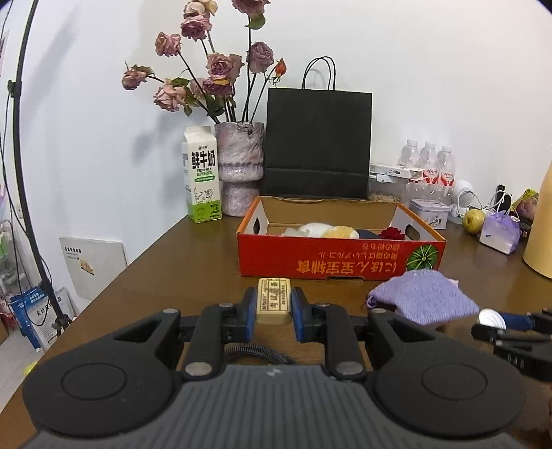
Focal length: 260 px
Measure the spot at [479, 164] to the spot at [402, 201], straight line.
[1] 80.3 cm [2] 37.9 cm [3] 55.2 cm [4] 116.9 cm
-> [2]
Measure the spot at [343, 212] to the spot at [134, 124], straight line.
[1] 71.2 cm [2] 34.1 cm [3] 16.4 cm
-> [1]
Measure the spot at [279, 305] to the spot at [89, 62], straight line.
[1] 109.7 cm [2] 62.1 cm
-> [1]
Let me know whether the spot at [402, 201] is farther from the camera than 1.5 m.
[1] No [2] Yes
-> [1]
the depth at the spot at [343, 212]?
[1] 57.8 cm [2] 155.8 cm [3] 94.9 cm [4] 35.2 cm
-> [1]
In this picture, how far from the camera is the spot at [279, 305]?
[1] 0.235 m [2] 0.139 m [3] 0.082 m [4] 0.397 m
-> [2]
